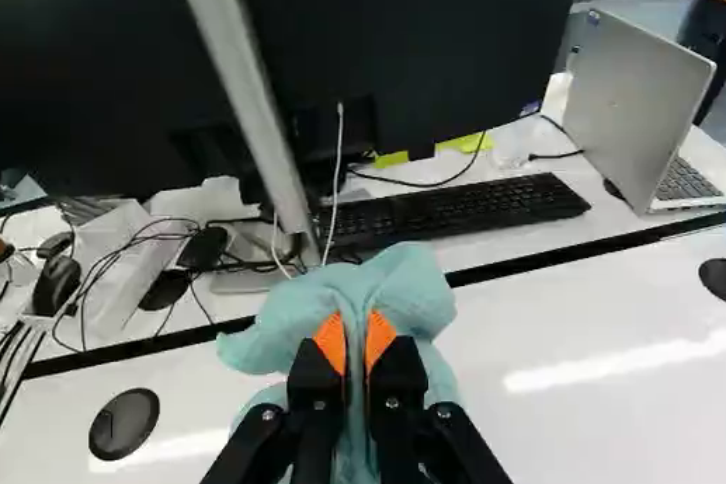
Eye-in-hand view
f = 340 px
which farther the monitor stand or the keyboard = keyboard
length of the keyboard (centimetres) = 40
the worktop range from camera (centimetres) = 34
